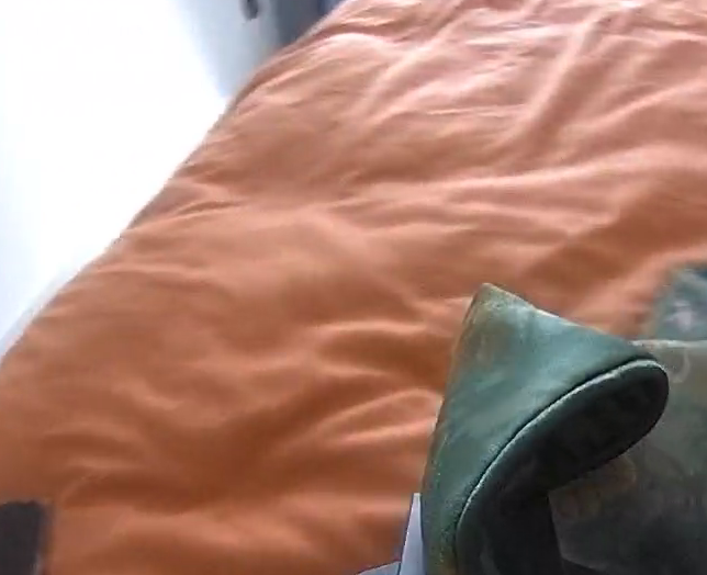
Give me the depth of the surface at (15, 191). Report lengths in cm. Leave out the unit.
131.0
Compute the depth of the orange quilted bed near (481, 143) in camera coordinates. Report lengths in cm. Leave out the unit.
50.2
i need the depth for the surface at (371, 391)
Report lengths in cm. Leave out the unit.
32.7
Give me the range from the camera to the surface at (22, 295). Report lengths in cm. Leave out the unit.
134.6
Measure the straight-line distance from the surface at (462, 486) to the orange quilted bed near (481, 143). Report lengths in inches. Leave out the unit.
17.6
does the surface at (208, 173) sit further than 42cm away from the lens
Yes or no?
yes
